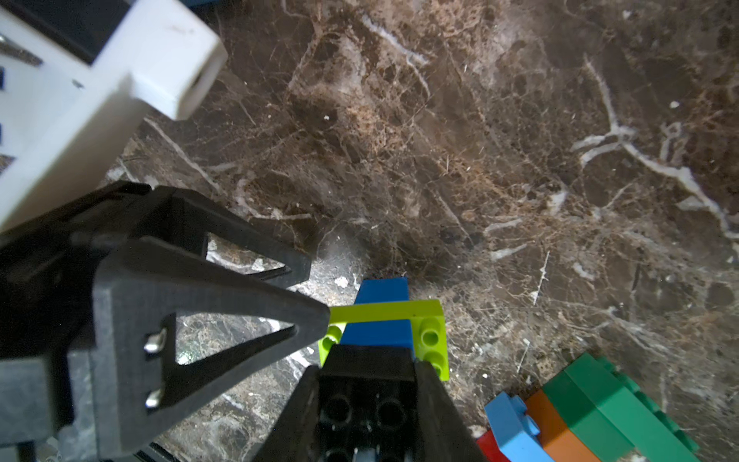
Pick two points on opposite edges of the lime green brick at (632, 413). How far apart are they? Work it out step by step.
True span ≈ 2.4 cm
Edge pixels: (617, 429), (649, 397)
Span in pixels = √((649 − 617)² + (429 − 397)²) = 45 px
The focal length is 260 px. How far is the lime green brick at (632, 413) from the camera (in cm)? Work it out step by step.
Distance from the camera = focal length × true span / span in pixels = 260 × 2.4 / 45 = 13.9 cm
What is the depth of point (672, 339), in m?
0.168
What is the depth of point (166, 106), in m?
0.086
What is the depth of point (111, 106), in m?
0.080
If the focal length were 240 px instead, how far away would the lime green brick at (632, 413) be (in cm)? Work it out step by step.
Distance from the camera = focal length × true span / span in pixels = 240 × 2.4 / 45 = 12.8 cm
